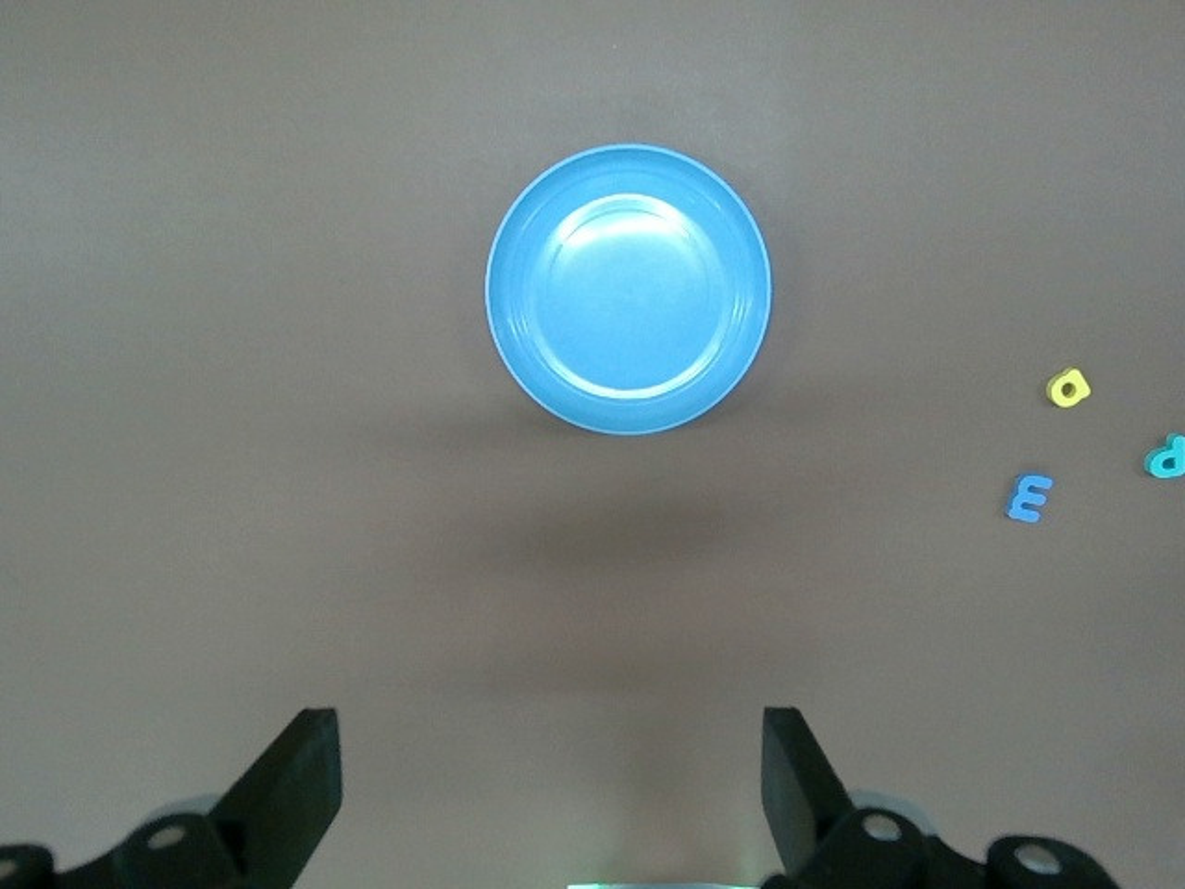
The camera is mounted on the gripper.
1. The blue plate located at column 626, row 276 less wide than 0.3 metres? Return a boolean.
true
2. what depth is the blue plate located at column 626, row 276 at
about 51.0 centimetres
